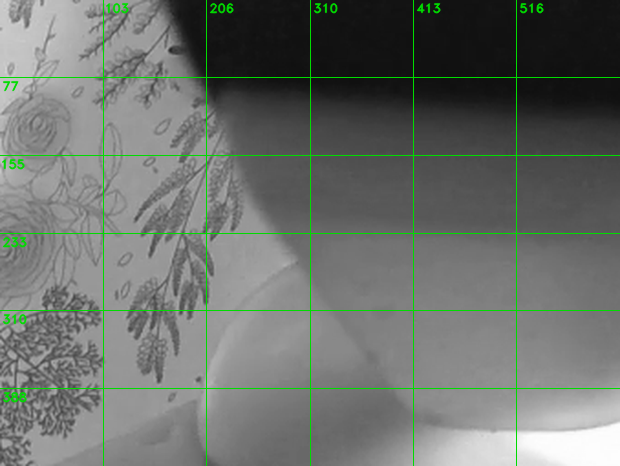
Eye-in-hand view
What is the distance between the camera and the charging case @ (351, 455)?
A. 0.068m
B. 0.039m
A

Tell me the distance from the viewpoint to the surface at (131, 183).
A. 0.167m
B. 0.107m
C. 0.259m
C

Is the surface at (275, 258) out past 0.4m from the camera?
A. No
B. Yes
A

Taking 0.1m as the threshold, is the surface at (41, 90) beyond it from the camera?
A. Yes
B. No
A

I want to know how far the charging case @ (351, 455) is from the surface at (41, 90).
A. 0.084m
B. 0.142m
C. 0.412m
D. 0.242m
D

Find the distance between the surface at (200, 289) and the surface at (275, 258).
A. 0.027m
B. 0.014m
A

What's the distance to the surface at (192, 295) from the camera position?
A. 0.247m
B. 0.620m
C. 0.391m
A

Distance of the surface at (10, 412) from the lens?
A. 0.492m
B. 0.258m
B

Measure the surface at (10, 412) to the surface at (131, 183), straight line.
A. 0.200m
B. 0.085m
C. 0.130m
B

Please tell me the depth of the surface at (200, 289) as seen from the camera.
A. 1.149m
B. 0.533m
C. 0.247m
C

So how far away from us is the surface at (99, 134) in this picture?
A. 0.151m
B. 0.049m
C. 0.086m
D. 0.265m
D

